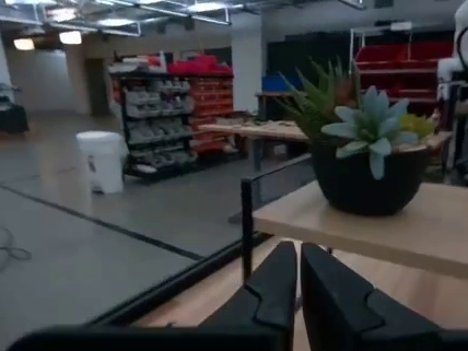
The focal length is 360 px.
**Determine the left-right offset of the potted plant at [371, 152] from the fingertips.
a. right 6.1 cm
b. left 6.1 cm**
a

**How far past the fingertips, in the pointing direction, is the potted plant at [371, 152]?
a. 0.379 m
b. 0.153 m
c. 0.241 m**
b

